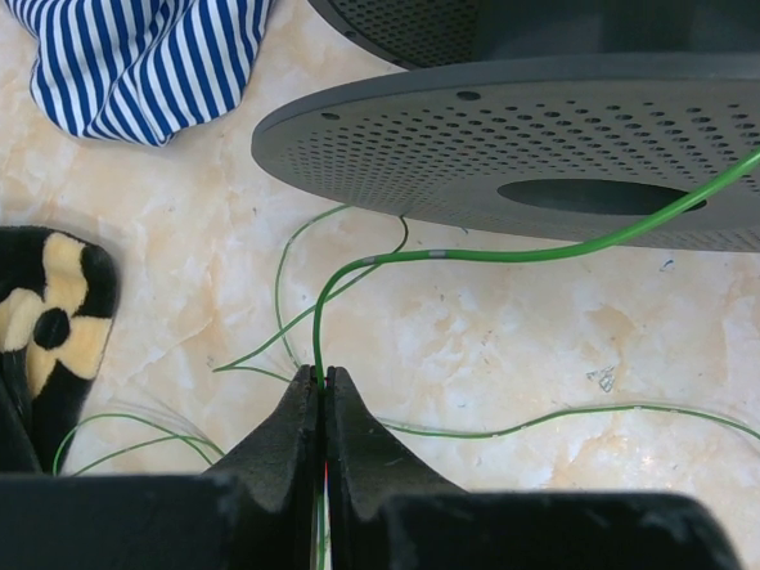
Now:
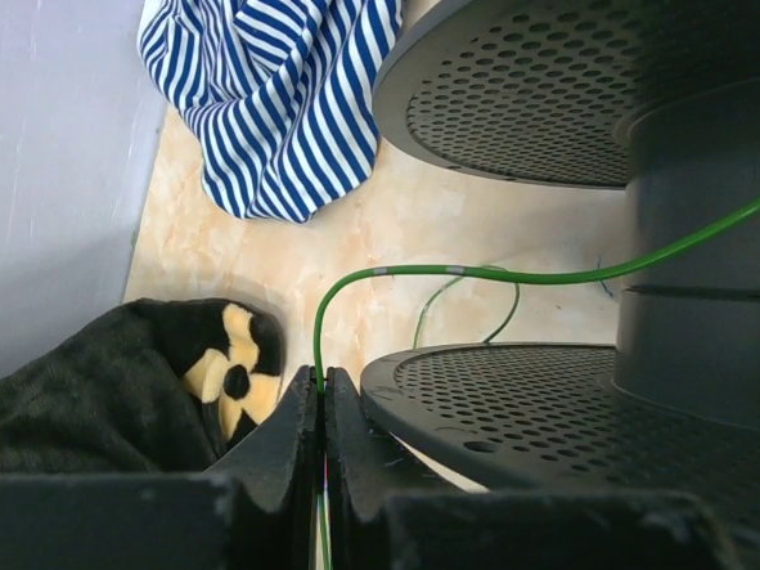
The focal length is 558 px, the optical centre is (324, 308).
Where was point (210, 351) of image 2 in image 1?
[18, 292]
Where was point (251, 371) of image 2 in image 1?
[73, 314]
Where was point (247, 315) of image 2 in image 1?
[78, 246]
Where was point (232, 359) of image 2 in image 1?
[47, 301]
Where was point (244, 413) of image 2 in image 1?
[60, 365]
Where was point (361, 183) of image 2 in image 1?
[228, 112]
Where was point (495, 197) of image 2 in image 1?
hidden
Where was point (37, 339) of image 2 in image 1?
out of view
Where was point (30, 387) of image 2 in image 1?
out of view
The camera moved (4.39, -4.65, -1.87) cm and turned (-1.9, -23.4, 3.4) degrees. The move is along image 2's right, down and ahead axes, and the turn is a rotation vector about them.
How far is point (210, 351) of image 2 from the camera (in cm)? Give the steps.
Same point in image 1: (18, 292)
Lens distortion: small
With the camera's turn undone = (18, 292) rotated by (1.9, 23.4, -3.4) degrees = (271, 286)
Disparity in y = 286 − 351 = -65 px
Pixels from centre = 286 − 308 = -22 px
Depth = (focal length × move down − pixels from centre × move ahead) / disparity = (558 × (-4.65) − (-22) × (-1.87)) / (-65) = (-2594.7 − 41.14) / (-65) = -2635.84 / (-65) = 40.6 cm
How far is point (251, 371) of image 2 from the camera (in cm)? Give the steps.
Same point in image 1: (73, 314)
Lens distortion: small
With the camera's turn undone = (73, 314) rotated by (1.9, 23.4, -3.4) degrees = (316, 303)
Disparity in y = 303 − 371 = -68 px
Pixels from centre = 303 − 308 = -5 px
Depth = (focal length × move down − pixels from centre × move ahead) / disparity = (558 × (-4.65) − (-5) × (-1.87)) / (-68) = (-2594.7 − 9.35) / (-68) = -2604.05 / (-68) = 38.3 cm
